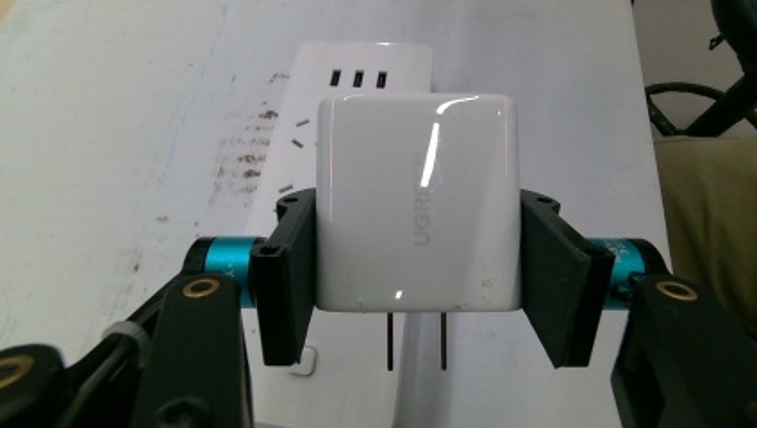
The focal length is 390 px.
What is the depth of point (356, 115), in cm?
7.9
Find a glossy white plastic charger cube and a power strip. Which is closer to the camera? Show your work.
Glossy white plastic charger cube: at (418, 198), depth ≈ 7.8 cm
Power strip: at (345, 396), depth ≈ 16.2 cm
Compare the depths: 7.8 < 16.2
Closer: glossy white plastic charger cube
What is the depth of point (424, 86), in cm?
22.3
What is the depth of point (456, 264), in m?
0.079
